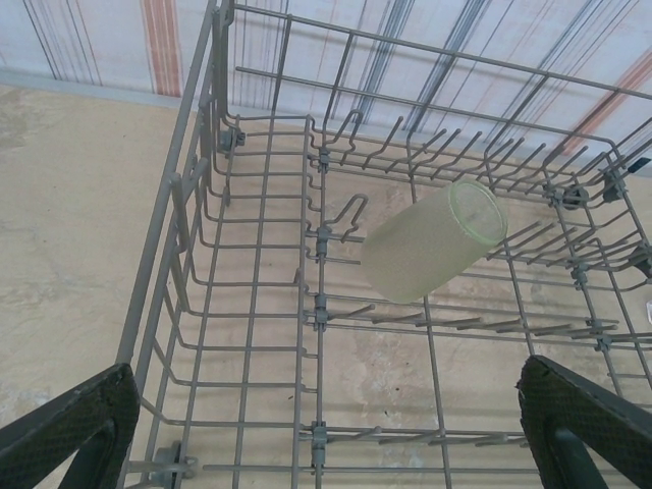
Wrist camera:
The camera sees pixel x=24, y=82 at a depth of 0.486 m.
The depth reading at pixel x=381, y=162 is 0.531 m.
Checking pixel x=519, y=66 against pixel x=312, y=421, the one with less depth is pixel x=312, y=421.
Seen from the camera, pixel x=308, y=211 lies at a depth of 0.466 m.
